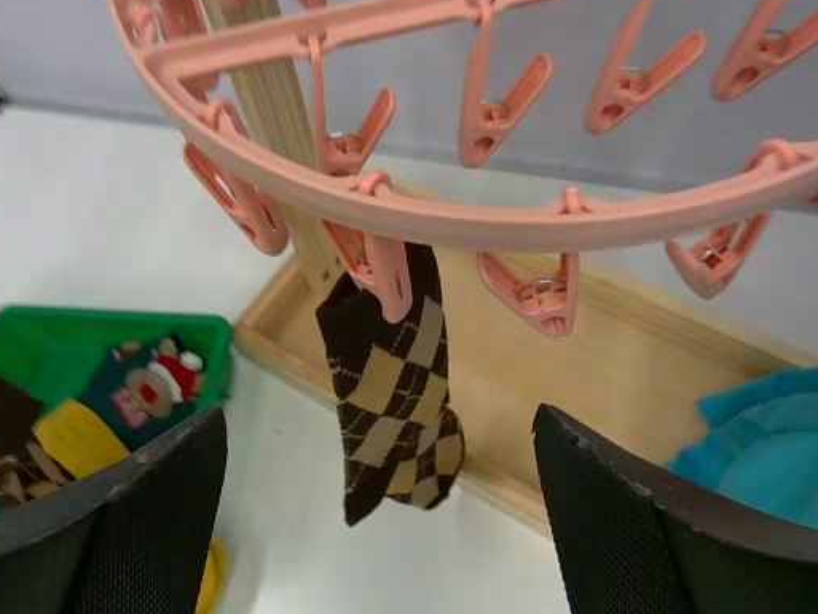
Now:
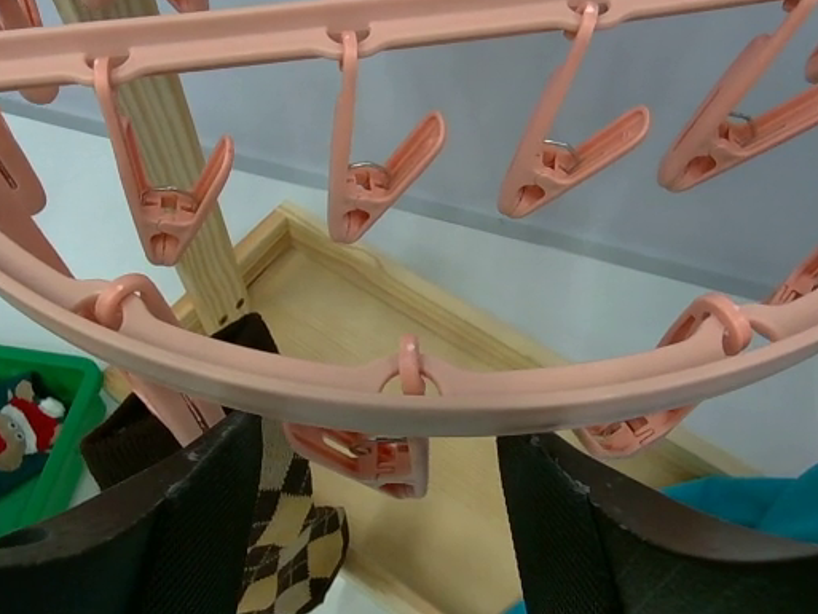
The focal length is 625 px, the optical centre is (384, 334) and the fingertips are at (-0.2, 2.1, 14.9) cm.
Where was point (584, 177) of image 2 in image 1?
[654, 93]
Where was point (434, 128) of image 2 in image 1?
[542, 65]
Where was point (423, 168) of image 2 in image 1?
[534, 98]
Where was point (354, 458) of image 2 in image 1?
[521, 299]
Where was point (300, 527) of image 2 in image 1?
[437, 411]
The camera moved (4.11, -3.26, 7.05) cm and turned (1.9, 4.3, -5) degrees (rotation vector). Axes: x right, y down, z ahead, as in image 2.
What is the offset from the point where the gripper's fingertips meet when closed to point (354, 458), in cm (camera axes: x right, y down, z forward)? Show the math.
Match in image 1: (521, 299)
Lens distortion: small
Corrected for the turn = (521, 299) rotated by (-1.9, -4.3, 5) degrees = (474, 330)
Shift in y = 330 − 458 = -128 px
Pixels from centre = 330 − 334 = -4 px
Depth = (focal length × move down − pixels from centre × move ahead) / shift = (625 × (-3.26) − (-4) × 7.05) / (-128) = (-2037.5 − (-28.2)) / (-128) = -2009.3 / (-128) = 15.7 cm
Right of the camera = (x − centre x) × depth / focal length = (354 − 384) × 15.7 / 625 = -0.8 cm
Down from the camera = (y − centre y) × depth / focal length = (458 − 334) × 15.7 / 625 = 3.1 cm
From the fingertips = (right, down, depth) − fingertips = (-0.8, 3.1, 15.7) − (-0.2, 2.1, 14.9) = (-0.6, 1.0, 0.8) cm
Between the fingers? maybe
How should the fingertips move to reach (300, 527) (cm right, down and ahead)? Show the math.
Match in image 1: (437, 411)
Lens distortion: small
Corrected for the turn = (437, 411) rotated by (-1.9, -4.3, 5) degrees = (382, 434)
Shift in y = 434 − 527 = -93 px
Pixels from centre = 434 − 334 = 100 px
Depth = (focal length × move down − pixels from centre × move ahead) / shift = (625 × (-3.26) − 100 × 7.05) / (-93) = (-2037.5 − 705) / (-93) = -2742.5 / (-93) = 29.5 cm
Right of the camera = (x − centre x) × depth / focal length = (300 − 384) × 29.5 / 625 = -4.0 cm
Down from the camera = (y − centre y) × depth / focal length = (527 − 334) × 29.5 / 625 = 9.1 cm
From the fingertips = (right, down, depth) − fingertips = (-4.0, 9.1, 29.5) − (-0.2, 2.1, 14.9) = (-3.8, 7.0, 14.6) cm
Between the fingers? no
